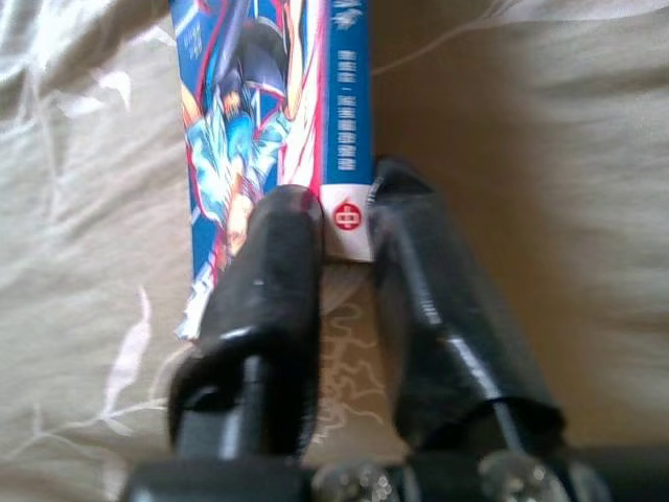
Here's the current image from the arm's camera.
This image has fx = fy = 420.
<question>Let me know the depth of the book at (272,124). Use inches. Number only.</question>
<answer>5.7</answer>
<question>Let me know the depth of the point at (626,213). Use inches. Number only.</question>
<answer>4.3</answer>
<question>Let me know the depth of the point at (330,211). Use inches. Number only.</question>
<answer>3.2</answer>
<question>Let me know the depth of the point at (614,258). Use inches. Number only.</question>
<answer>4.3</answer>
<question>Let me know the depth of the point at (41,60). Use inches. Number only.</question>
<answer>10.9</answer>
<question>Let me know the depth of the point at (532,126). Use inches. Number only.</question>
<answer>4.8</answer>
